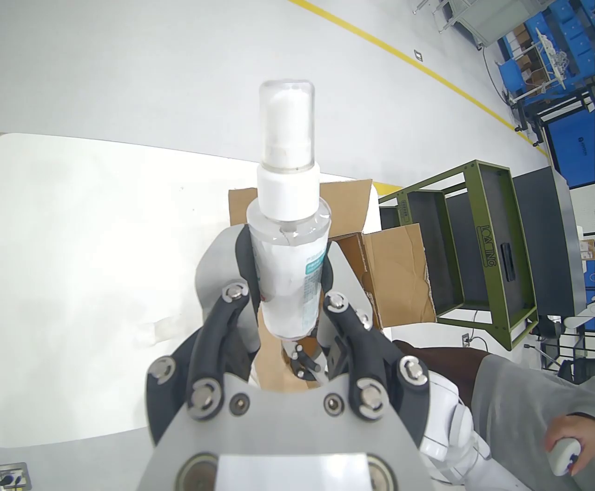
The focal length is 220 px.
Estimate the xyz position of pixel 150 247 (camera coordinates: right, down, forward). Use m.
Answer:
(-0.300, 0.000, 0.469)

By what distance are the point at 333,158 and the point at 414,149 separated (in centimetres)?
99.9

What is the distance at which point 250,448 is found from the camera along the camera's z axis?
0.158 feet

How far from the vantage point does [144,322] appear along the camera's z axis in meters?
0.45

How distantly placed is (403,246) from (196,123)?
1199 mm

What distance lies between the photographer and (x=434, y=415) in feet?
0.89

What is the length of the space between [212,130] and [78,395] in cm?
122.4

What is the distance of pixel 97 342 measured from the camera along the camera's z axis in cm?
40.7

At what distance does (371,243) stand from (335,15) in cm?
237.0

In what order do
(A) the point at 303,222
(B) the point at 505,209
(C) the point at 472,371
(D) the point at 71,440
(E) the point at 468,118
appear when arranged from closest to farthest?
(A) the point at 303,222 < (D) the point at 71,440 < (C) the point at 472,371 < (B) the point at 505,209 < (E) the point at 468,118

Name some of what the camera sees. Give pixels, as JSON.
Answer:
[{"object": "see-through cap", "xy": [287, 209]}]

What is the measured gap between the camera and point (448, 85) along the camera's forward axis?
8.367ft

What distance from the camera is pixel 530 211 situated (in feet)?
3.34

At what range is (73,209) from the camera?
1.365 feet

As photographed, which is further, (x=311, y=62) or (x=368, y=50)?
(x=368, y=50)

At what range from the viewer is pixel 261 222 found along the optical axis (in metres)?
0.10

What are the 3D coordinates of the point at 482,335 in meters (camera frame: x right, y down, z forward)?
(1.868, 0.858, 2.045)

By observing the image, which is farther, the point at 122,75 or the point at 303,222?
the point at 122,75
